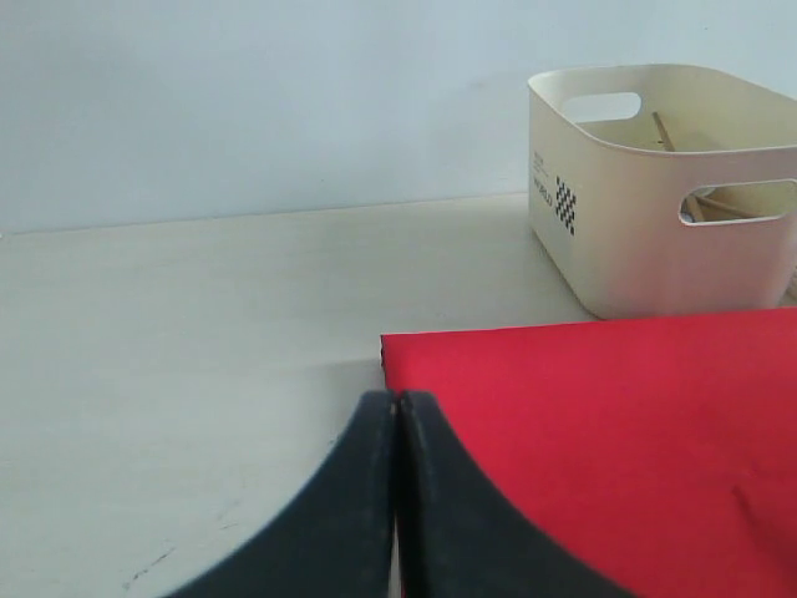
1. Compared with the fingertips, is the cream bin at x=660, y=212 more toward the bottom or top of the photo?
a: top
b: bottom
a
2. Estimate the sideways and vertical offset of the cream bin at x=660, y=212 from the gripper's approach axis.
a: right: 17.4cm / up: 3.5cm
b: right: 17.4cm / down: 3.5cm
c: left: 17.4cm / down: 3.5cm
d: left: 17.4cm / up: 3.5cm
b
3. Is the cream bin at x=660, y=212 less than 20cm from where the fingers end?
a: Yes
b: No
b
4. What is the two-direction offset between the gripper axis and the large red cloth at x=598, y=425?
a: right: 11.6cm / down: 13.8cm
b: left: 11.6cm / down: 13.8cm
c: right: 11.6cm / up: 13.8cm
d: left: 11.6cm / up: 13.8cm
a
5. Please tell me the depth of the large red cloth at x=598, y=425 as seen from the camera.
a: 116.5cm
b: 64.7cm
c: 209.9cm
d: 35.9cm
d
